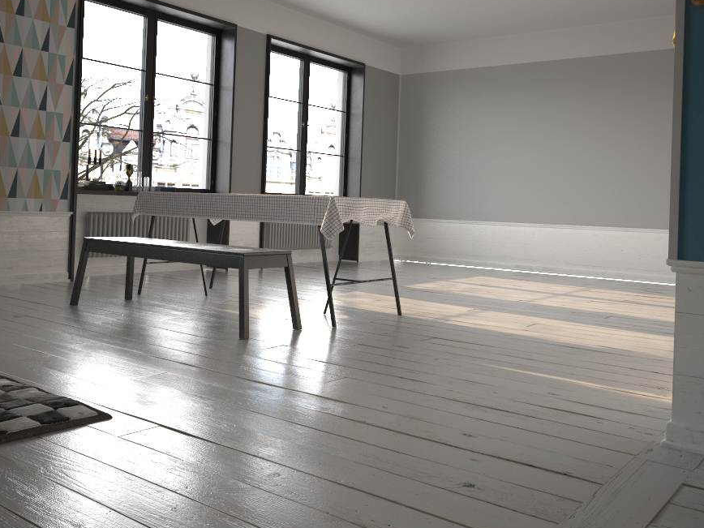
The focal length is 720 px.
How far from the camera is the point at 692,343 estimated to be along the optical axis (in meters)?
2.28

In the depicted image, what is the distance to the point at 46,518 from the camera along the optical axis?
5.53ft

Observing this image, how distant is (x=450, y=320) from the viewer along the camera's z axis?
188 inches

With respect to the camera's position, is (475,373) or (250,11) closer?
(475,373)

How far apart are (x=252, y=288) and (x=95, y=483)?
169 inches

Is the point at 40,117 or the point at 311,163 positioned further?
the point at 311,163

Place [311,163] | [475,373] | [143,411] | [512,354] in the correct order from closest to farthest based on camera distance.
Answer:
1. [143,411]
2. [475,373]
3. [512,354]
4. [311,163]

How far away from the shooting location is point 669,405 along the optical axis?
2840 mm

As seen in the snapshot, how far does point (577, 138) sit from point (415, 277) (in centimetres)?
277

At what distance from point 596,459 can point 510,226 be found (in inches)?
279

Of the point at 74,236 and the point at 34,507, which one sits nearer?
the point at 34,507

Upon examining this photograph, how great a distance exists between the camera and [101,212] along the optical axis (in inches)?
264

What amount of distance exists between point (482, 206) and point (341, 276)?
271 centimetres

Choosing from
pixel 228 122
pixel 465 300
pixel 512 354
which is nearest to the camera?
pixel 512 354

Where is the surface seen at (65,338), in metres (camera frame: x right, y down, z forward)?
(-1.47, 0.38, 3.74)

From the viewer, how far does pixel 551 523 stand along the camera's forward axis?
1.74 m

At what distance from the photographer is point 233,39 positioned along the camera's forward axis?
24.4 ft

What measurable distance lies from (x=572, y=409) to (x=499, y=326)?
1881 mm

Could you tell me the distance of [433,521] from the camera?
1732 millimetres

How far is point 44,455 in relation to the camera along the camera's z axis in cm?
208

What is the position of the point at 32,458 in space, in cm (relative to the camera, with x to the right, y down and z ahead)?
(-88, 53, 206)

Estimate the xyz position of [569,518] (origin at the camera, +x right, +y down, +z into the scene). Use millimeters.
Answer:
(521, 605, 1770)

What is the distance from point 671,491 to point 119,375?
2096mm
